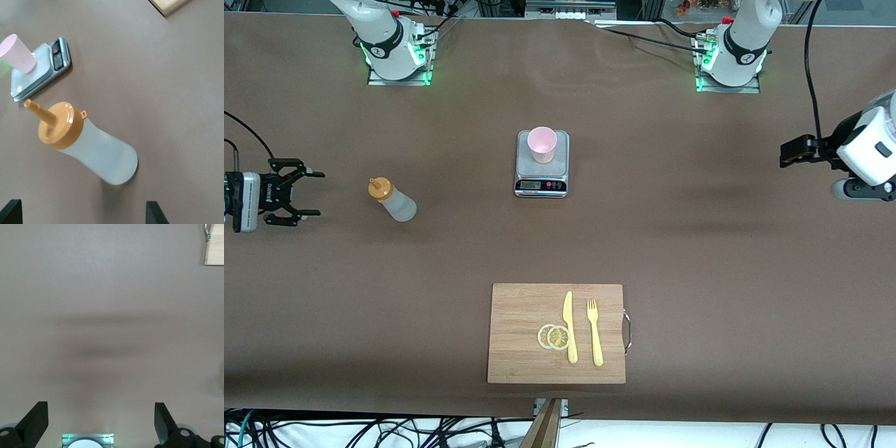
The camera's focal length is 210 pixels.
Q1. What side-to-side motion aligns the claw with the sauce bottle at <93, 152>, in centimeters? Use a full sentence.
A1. The side-to-side move that centers the gripper on the sauce bottle at <93, 152> is 0.5 centimeters to the right.

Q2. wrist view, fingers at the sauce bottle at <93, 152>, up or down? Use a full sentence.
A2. To aim directly at the sauce bottle at <93, 152>, the end effector must shift, in its own camera frame, up.

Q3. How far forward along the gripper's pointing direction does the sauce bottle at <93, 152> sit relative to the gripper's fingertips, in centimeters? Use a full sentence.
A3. To be level with the sauce bottle at <93, 152>, the gripper must still advance 9.4 centimeters.

